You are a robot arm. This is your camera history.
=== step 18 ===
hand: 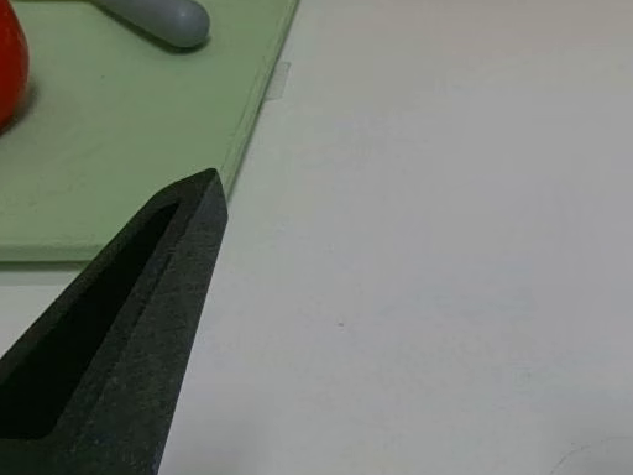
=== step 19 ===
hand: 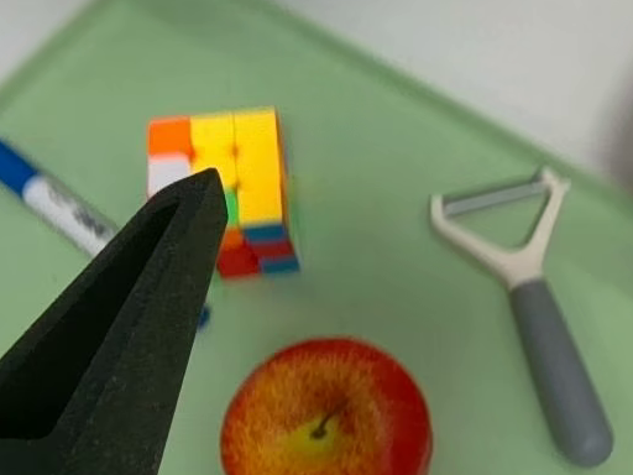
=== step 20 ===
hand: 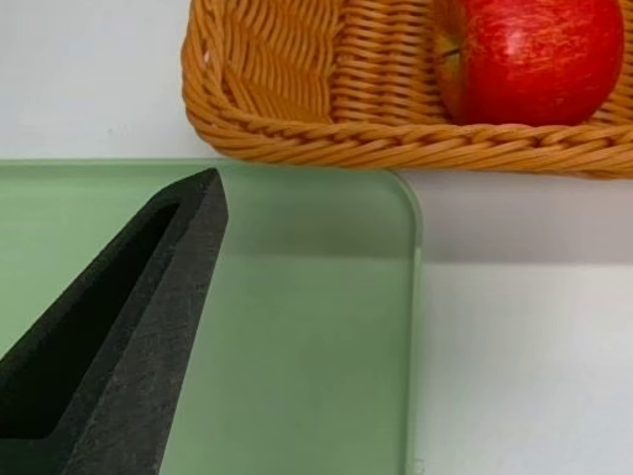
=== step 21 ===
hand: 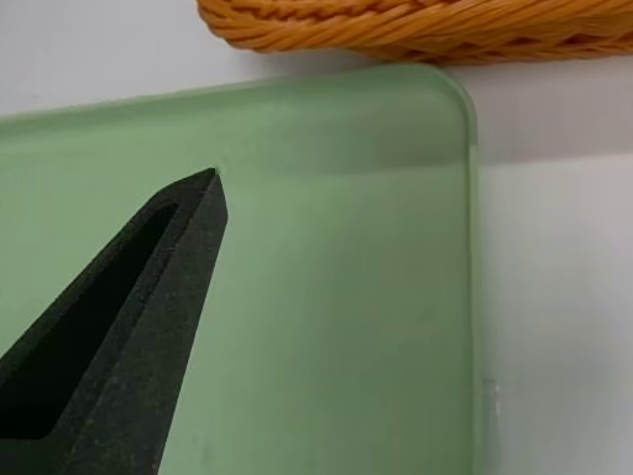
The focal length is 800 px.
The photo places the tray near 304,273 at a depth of 33 cm.
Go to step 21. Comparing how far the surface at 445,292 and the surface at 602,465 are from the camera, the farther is the surface at 445,292.
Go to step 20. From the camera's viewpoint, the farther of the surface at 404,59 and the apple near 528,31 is the surface at 404,59.
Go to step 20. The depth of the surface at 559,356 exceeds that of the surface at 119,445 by 24 cm.
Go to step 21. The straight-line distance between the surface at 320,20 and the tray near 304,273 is 11 cm.
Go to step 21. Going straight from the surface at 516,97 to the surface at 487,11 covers 9 cm.
